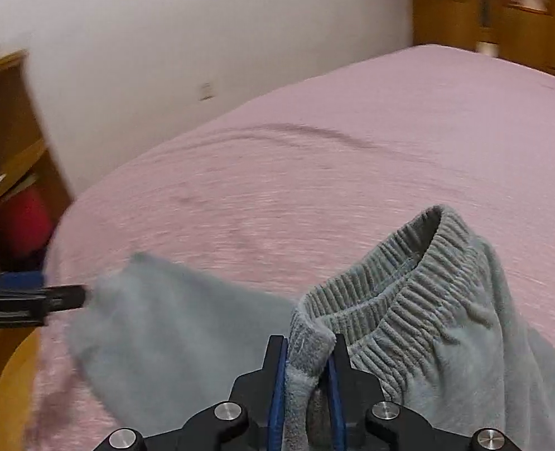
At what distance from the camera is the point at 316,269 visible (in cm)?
31.3

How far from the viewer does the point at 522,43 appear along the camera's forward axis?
210.1 cm

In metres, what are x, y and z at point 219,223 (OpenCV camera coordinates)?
(-0.067, -0.003, 0.392)

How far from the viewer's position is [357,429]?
67 millimetres

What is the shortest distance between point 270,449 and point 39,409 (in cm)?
30.5

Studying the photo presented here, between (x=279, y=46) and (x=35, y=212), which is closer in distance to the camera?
(x=35, y=212)

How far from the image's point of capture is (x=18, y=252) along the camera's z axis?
1.07m

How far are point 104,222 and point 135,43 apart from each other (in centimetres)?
139.7

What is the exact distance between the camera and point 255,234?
1.204ft

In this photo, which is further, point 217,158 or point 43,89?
point 43,89

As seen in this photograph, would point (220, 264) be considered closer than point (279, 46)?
Yes

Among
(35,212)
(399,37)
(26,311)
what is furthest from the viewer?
(399,37)

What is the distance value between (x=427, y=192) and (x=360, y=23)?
266.3cm

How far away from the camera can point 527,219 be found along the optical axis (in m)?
0.33

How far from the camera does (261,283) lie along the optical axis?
1.014ft

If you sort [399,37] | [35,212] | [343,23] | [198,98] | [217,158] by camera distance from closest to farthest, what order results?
[217,158]
[35,212]
[198,98]
[343,23]
[399,37]

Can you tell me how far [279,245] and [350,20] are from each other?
8.667 feet

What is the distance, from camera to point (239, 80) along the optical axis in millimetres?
1849

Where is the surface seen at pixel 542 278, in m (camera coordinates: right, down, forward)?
(0.262, 0.046, 0.260)

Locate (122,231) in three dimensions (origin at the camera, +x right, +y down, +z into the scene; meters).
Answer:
(-0.199, 0.005, 0.408)

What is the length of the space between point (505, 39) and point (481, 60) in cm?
194.0

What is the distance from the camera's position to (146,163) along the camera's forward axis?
569 mm

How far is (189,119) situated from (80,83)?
0.63 meters
